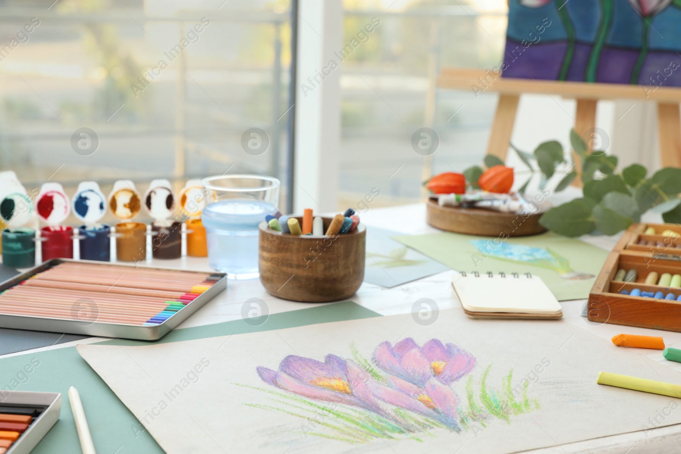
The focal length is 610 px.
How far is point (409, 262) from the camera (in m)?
0.991
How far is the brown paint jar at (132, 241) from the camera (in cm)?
94.5
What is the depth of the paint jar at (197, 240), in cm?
99.7
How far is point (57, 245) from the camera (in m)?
0.904
